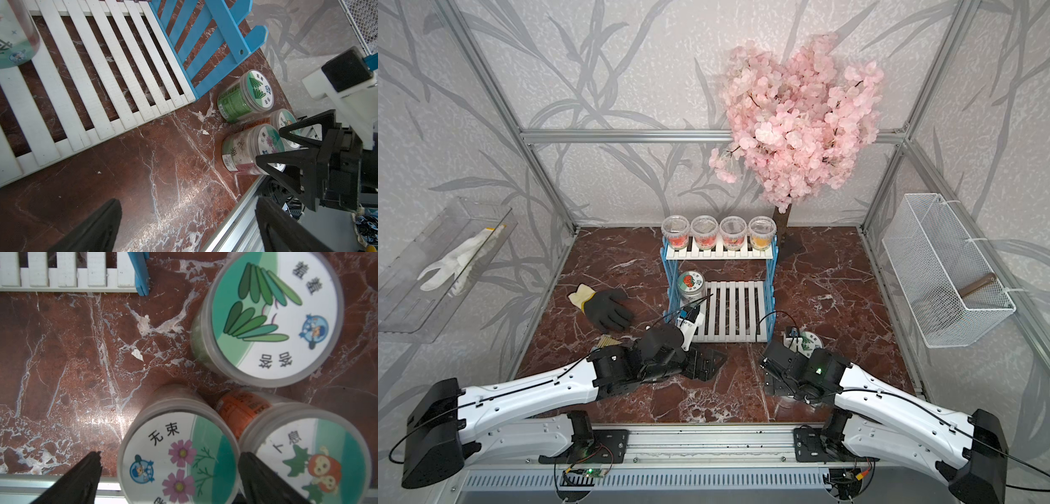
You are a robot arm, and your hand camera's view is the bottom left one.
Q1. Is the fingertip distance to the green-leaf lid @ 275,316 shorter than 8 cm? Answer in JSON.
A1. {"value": false}

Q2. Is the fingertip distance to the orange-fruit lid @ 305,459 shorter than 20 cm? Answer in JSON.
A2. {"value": true}

